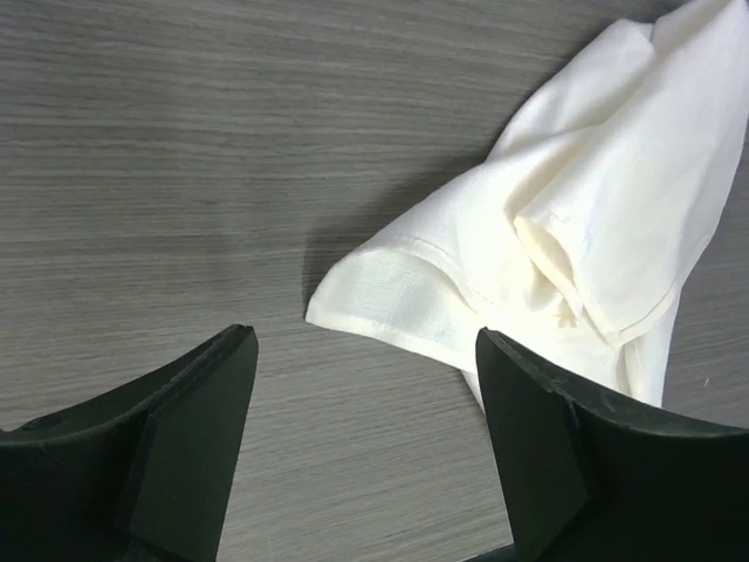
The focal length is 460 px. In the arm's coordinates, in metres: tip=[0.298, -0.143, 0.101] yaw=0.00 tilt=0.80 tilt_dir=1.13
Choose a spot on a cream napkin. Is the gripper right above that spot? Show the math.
Cream napkin: at (565, 245)
Where the gripper would land: (295, 291)
Offset right in the image ≈ 0.141 m
Offset up in the image ≈ 0.021 m
Image right, in the arm's axes = (cos(yaw), sin(yaw)) = (cos(0.00), sin(0.00)) = (1.000, 0.000)
Image up, in the arm's axes = (-sin(yaw), cos(yaw)) = (0.000, 1.000)
Move = offset right × image right + offset up × image up = 0.141 × (1.000, 0.000) + 0.021 × (0.000, 1.000) = (0.141, 0.021) m
Goal = tip + move = (0.298, -0.143) + (0.141, 0.021) = (0.439, -0.122) m
Length of the move = √(0.141² + 0.021²) = 0.143 m
Lined up (within 0.02 m)? 0.143 ≥ 0.02, so no
